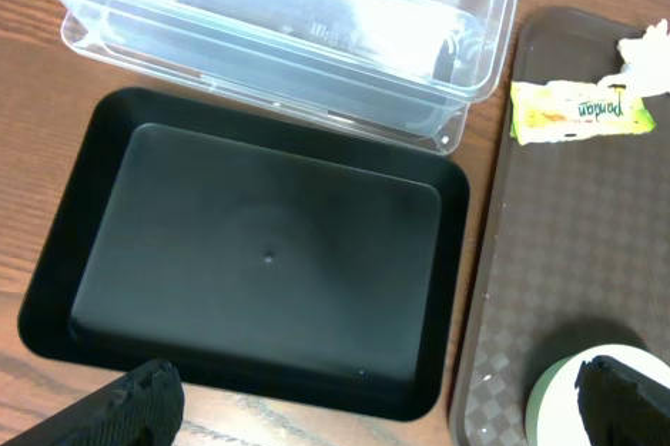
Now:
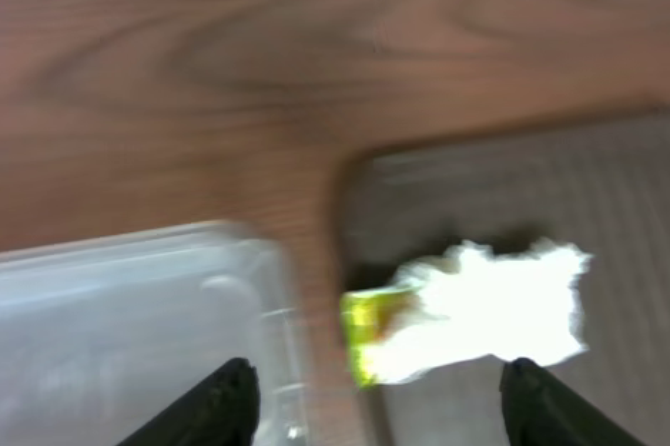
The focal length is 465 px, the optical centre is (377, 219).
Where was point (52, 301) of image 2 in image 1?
out of view
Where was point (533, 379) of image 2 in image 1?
on the gripper
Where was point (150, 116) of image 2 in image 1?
out of view
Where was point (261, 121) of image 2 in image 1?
out of view
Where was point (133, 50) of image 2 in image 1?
out of view
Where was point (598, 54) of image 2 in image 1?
out of view
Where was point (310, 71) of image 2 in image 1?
out of view
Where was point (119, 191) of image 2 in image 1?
out of view
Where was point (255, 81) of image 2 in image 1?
out of view
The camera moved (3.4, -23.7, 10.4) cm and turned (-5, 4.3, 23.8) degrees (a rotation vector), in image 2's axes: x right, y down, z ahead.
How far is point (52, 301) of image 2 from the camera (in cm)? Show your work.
Same point in image 1: out of view, so can't triangulate
Depth by eye ≈ 26.8 cm
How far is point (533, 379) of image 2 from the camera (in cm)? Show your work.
Same point in image 1: it moves with the camera, so can't triangulate
Depth by eye ≈ 8.1 cm
